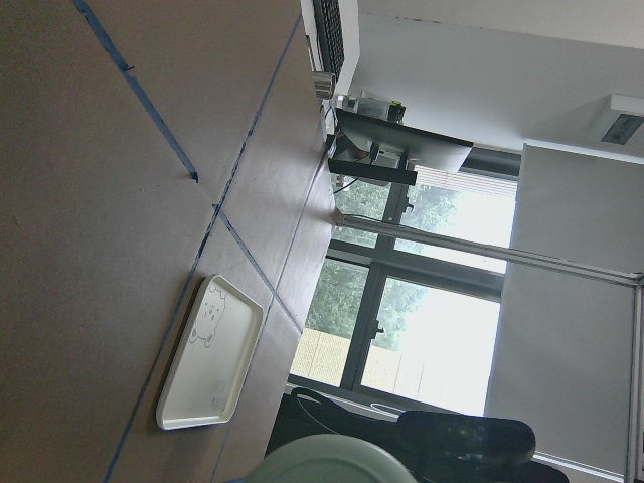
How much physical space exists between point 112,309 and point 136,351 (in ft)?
0.276

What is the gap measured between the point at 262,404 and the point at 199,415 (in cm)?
38.7

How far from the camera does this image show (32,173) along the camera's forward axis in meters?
0.348

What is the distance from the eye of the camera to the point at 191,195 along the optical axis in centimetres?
58.5

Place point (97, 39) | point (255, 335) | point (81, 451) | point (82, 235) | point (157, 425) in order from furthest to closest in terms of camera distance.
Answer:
point (255, 335) > point (157, 425) > point (81, 451) > point (82, 235) > point (97, 39)

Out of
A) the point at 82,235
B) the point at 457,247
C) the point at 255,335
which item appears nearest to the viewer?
the point at 82,235

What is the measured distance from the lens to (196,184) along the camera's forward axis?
0.593 metres

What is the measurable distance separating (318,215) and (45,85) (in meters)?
0.964

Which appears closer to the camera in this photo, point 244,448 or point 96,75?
point 96,75

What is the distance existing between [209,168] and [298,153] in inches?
15.45

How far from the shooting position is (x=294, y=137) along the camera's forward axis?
93.3 cm

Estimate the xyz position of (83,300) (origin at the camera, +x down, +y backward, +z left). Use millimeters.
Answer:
(52, -432, 221)

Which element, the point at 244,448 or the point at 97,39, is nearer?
the point at 97,39

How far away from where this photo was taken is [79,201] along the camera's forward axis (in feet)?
1.316

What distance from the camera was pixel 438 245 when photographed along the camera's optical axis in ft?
4.735

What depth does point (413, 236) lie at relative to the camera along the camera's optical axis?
1451 millimetres

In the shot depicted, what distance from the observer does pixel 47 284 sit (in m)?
0.386

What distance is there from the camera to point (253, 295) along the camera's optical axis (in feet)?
2.930

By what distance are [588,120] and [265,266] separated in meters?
2.301

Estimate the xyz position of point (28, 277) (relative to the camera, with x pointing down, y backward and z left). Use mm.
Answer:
(26, -365, 229)

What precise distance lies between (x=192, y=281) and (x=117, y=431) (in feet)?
0.663

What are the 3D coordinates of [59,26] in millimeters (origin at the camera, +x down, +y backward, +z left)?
(-160, -343, 193)

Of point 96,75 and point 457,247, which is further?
point 457,247
